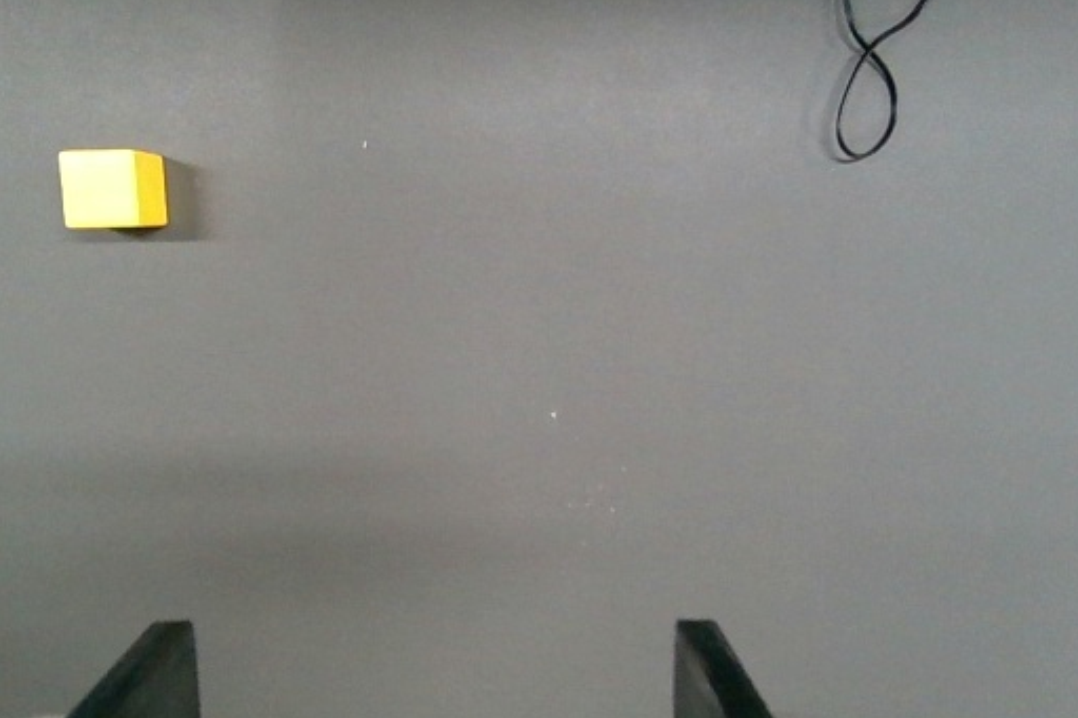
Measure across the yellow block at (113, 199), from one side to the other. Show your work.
Physical size ≈ 5.0 cm
Edge pixels: (113, 150), (113, 228)
Size in pixels = 228 - 150 = 78 px
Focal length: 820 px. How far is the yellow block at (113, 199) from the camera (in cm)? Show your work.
Distance from the camera = focal length * physical size / size in pixels = 820 * 5.0 / 78 = 52.6 cm
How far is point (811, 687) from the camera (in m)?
0.623
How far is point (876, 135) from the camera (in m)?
0.555
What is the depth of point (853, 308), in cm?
57.5
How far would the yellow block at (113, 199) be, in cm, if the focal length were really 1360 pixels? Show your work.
Distance from the camera = focal length * physical size / size in pixels = 1360 * 5.0 / 78 = 87.2 cm
